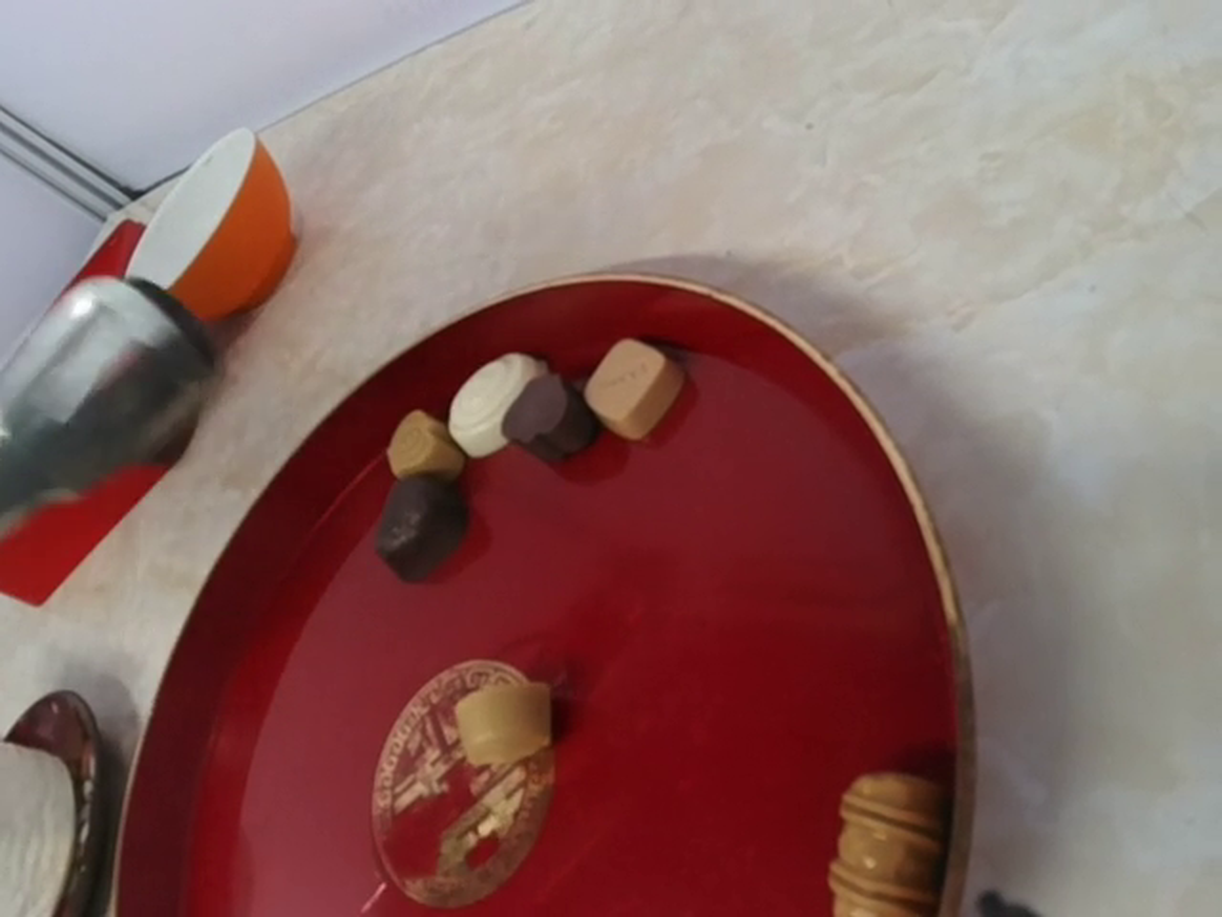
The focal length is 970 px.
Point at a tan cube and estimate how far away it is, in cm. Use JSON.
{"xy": [634, 386], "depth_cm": 27.7}
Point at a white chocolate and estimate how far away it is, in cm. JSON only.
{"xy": [489, 392], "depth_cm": 31.2}
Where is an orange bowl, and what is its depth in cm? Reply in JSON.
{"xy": [218, 243], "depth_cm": 45.5}
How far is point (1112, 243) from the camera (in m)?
0.215
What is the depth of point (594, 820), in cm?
23.0
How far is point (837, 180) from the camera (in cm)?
28.2
